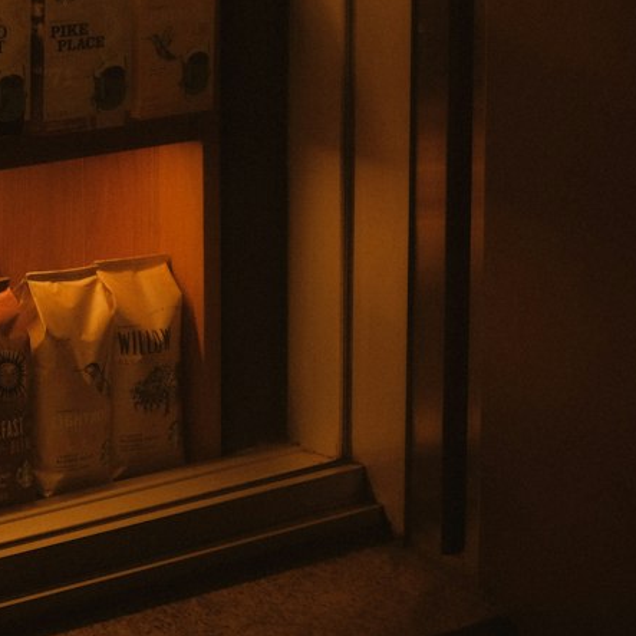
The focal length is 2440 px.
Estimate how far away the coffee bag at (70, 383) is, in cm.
275.2
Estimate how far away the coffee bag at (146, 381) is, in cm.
281.8
